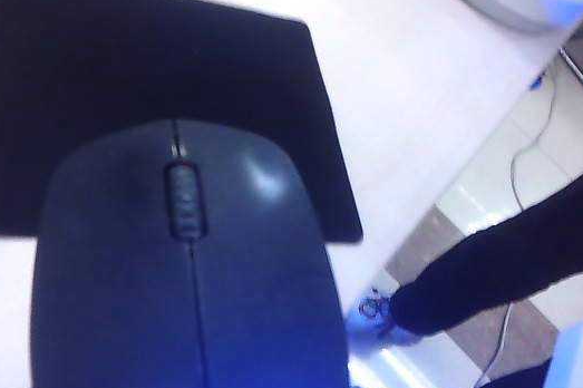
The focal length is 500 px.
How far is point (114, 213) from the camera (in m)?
0.099
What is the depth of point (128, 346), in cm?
8.6
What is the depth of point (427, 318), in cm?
101.2
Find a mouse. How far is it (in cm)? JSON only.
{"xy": [187, 330], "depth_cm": 8.7}
